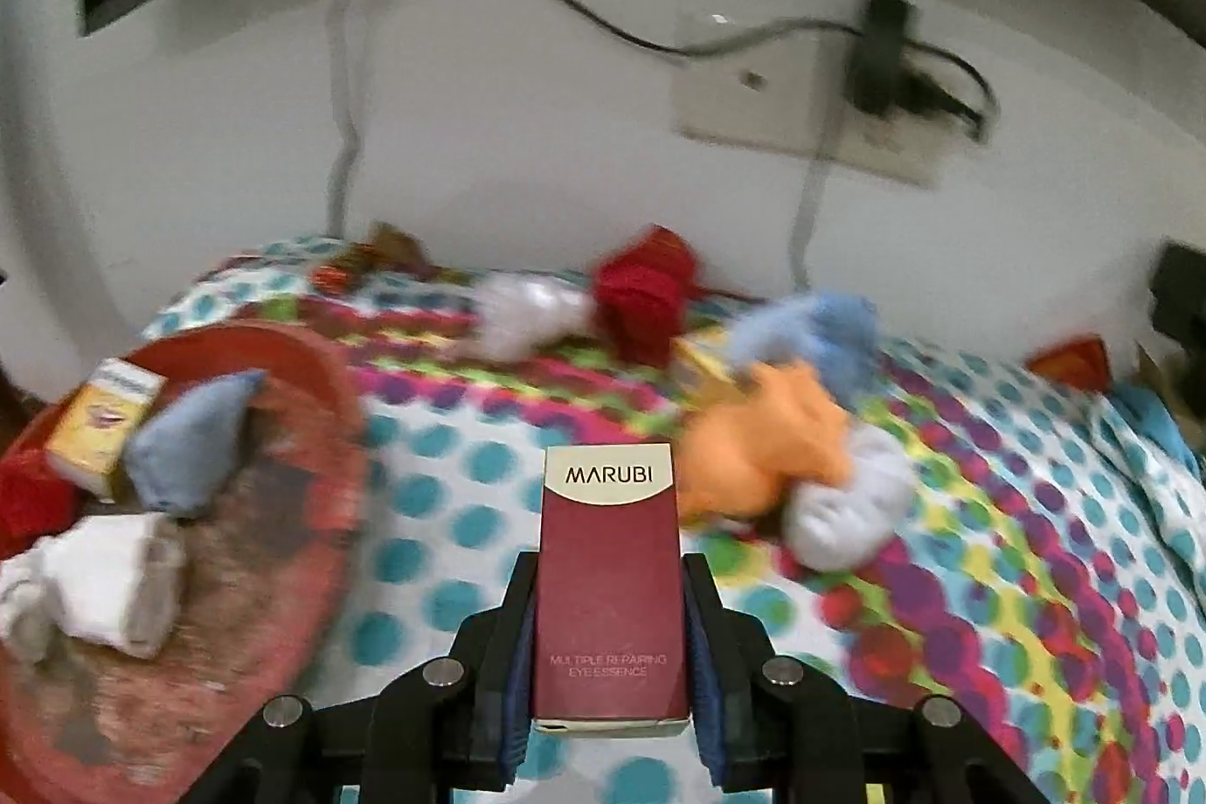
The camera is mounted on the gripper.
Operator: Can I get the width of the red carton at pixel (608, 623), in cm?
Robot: Around 2.8 cm across.
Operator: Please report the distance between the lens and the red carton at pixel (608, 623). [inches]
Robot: The depth is 3.8 in.
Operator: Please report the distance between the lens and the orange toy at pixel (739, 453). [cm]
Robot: It's roughly 20.7 cm from the lens.
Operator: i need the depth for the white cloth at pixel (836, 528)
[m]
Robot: That's 0.191 m.
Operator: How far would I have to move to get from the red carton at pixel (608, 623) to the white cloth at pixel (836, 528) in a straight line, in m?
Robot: Straight line: 0.129 m.
